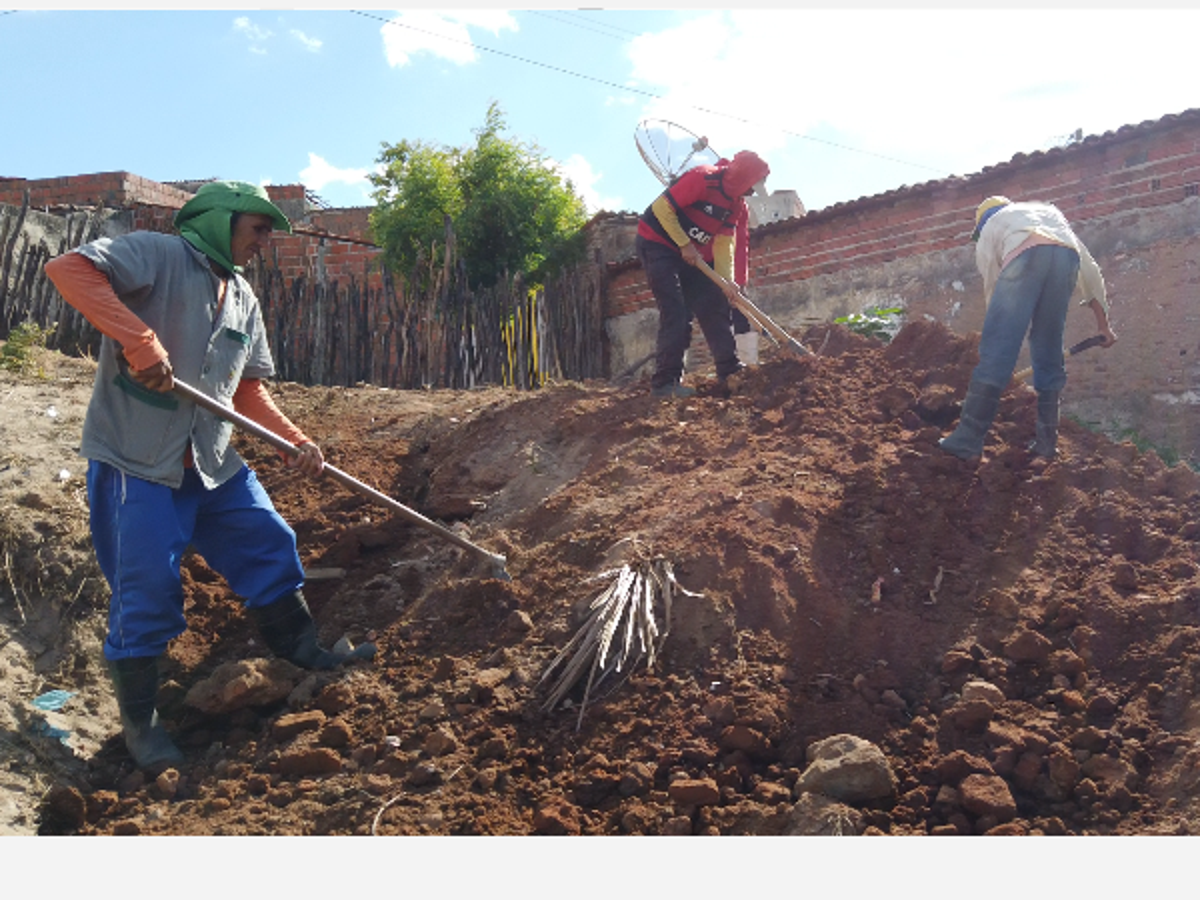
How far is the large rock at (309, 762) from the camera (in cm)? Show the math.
Endpoints: (277, 765), (341, 760)
Actual size ≈ 18.7 cm
Size in the image = √((341 − 277)² + (765 − 760)²) = 64 px
Focal length ≈ 1020 px
Depth = focal length × actual size / size in the image = 1020 × 18.7 / 64 = 298.0 cm
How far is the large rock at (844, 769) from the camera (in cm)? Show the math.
Endpoints: (795, 782), (896, 781)
Actual size ≈ 25.9 cm
Size in the image = √((896 − 795)² + (782 − 781)²) = 101 px
Depth = focal length × actual size / size in the image = 1020 × 25.9 / 101 = 261.6 cm
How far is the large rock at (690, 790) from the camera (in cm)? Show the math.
Endpoints: (668, 793), (719, 792)
Actual size ≈ 13.4 cm
Size in the image = √((719 − 668)² + (793 − 792)²) = 51 px
Depth = focal length × actual size / size in the image = 1020 × 13.4 / 51 = 268.0 cm
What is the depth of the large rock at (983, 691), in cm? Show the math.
Endpoints: (962, 688), (1006, 697)
Actual size ≈ 12.9 cm
Size in the image = √((1006 − 962)² + (697 − 688)²) = 45 px
Depth = focal length × actual size / size in the image = 1020 × 12.9 / 45 = 292.4 cm
